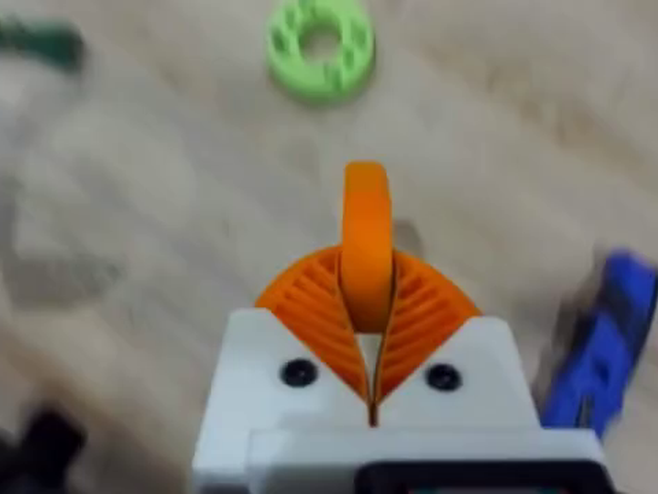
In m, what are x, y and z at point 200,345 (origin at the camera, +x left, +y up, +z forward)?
(0.109, -0.084, 0.438)

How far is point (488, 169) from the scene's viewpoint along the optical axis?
0.44 metres

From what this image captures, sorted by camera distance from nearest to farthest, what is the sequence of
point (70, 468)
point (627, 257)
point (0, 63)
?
point (627, 257) < point (70, 468) < point (0, 63)

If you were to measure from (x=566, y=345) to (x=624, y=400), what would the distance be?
2.51 inches

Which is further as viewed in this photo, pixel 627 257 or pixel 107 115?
pixel 107 115

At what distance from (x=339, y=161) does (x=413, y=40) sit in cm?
13.1

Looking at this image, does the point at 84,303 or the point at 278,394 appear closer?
the point at 278,394

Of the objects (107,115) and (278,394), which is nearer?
(278,394)

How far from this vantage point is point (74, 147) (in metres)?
0.46

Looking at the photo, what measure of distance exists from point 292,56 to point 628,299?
1.124 feet

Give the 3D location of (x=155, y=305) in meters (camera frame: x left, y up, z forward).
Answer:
(0.150, -0.050, 0.446)

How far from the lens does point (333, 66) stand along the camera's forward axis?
432mm

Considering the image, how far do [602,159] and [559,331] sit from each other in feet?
0.52

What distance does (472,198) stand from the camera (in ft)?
1.43

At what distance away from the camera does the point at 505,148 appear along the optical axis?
0.44 meters

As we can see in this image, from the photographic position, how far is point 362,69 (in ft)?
1.42

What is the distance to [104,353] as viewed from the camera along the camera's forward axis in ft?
1.46

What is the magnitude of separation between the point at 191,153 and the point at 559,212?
1.089 feet

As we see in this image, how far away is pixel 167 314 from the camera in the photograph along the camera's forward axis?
44.4 cm

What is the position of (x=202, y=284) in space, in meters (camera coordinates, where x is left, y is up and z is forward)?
(0.110, -0.033, 0.444)

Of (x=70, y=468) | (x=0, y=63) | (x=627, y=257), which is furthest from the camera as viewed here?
(x=0, y=63)

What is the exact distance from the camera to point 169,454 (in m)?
0.43

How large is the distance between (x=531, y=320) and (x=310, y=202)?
0.22 metres
